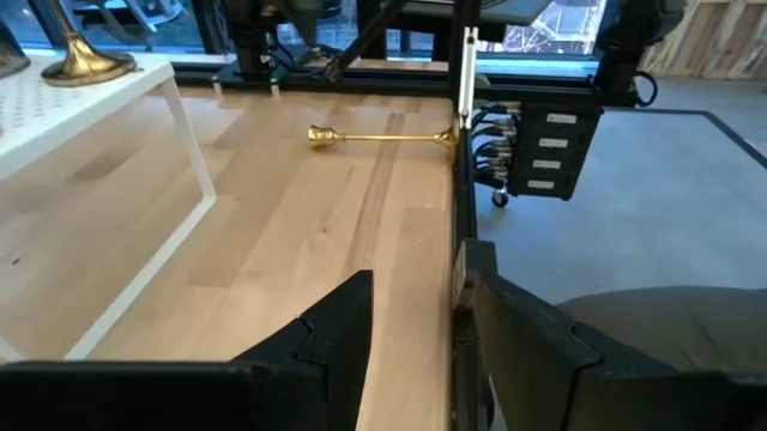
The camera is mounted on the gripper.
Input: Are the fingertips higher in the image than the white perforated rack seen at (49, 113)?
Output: no
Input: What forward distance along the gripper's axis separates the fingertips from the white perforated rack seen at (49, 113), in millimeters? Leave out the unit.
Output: 177
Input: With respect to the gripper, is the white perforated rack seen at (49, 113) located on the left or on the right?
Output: left
